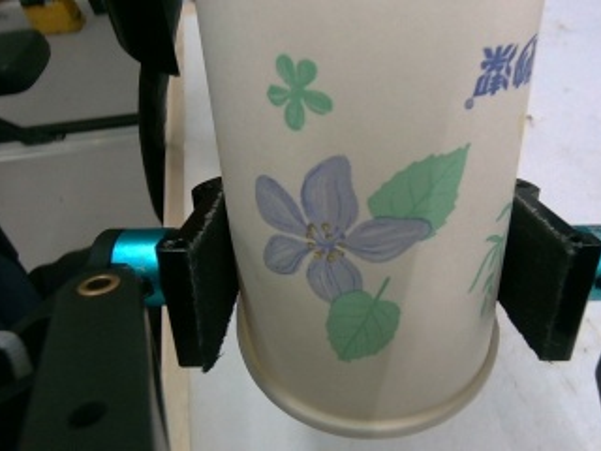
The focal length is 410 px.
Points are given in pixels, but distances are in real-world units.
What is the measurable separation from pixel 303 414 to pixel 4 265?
32.1 cm

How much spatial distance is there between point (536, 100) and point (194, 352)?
1.104 feet

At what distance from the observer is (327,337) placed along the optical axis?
8.2 centimetres

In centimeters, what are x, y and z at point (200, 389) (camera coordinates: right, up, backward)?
(-4.5, -7.5, -18.7)

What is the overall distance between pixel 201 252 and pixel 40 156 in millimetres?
1692

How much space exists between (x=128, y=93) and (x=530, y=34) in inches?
73.62

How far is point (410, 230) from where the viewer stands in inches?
2.76

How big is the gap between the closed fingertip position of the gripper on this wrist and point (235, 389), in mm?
109

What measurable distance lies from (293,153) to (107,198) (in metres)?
1.40

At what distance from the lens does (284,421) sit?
0.573 ft

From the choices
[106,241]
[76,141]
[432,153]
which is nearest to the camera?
[432,153]

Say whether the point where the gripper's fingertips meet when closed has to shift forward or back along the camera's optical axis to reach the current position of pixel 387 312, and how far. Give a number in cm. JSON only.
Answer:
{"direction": "back", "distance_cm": 3.4}

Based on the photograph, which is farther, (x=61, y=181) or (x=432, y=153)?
(x=61, y=181)

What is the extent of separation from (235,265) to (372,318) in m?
0.04

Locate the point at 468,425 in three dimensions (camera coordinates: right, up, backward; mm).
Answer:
(70, -83, -164)

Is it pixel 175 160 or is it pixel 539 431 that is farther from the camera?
pixel 175 160

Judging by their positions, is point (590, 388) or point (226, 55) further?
point (590, 388)

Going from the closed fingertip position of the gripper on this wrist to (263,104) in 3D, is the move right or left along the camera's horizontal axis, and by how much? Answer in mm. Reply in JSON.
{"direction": "left", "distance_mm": 22}

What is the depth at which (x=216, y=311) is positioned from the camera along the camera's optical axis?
0.09m

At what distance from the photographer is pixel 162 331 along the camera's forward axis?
0.21 m

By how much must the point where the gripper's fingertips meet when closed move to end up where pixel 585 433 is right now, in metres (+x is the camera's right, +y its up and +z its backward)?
(0.100, -0.076, -0.046)

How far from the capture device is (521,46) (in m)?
0.06

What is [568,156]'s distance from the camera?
0.27m

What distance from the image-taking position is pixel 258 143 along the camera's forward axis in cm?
7.1

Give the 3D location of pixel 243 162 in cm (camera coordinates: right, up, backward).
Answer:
(-1.0, 1.1, -7.5)

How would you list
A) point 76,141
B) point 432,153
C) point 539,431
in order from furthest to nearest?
point 76,141, point 539,431, point 432,153

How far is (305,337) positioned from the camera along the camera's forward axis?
3.32 inches
